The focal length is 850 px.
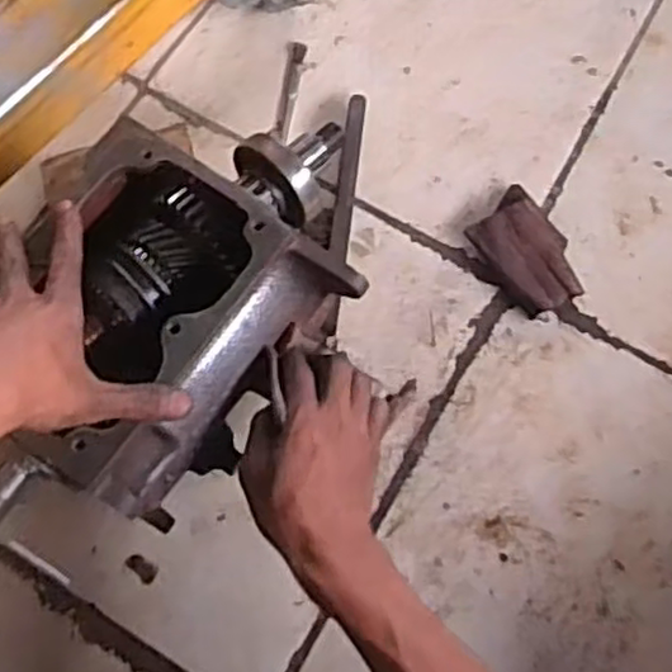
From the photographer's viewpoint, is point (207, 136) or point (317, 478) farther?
point (207, 136)

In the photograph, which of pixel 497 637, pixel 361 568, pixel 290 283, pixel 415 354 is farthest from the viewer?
pixel 415 354

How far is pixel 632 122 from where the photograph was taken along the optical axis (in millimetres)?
788

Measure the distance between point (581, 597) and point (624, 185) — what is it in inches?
14.23

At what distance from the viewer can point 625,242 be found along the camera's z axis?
0.753 meters

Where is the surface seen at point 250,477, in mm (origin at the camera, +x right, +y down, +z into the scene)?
(-51, 85, 541)

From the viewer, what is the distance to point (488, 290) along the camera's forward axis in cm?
75.1

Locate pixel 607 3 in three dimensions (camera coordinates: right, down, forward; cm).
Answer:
(28.3, -34.5, 82.6)

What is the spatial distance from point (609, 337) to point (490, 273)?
0.389 ft

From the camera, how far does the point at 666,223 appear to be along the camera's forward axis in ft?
2.487

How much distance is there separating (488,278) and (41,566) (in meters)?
0.436

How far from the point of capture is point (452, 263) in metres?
0.762

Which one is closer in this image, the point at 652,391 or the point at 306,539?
the point at 306,539

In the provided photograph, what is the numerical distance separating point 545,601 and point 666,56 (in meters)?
0.528

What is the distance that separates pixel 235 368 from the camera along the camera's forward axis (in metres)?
0.566

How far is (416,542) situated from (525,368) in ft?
0.564

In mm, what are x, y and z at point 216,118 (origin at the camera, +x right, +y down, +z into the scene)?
(-116, -213, 811)

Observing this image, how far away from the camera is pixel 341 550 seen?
516mm

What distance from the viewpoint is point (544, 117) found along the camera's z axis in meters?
0.796

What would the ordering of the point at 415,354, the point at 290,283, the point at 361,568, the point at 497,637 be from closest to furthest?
the point at 361,568, the point at 290,283, the point at 497,637, the point at 415,354

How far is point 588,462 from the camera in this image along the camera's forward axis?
71.0 cm

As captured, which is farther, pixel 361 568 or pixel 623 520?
pixel 623 520

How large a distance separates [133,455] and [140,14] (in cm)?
36.9
